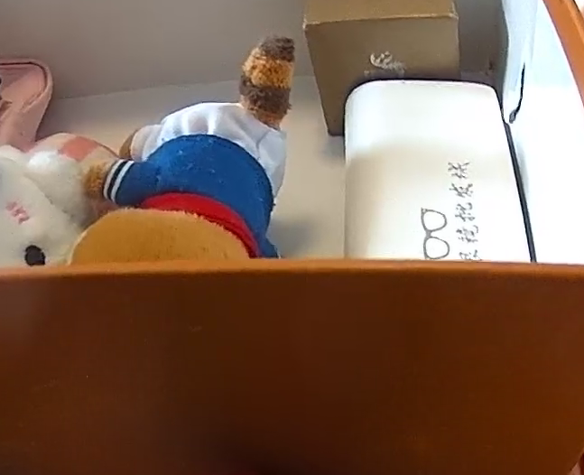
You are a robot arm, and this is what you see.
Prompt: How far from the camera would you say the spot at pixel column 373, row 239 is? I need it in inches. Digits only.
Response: 8.3

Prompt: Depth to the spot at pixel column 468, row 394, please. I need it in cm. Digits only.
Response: 11.9

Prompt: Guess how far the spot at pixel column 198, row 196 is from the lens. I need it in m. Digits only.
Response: 0.202

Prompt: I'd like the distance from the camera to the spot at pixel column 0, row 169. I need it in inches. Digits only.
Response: 7.5

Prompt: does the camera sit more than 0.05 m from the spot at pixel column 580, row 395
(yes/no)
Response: Yes

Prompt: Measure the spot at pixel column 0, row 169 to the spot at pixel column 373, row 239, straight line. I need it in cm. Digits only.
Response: 11.6

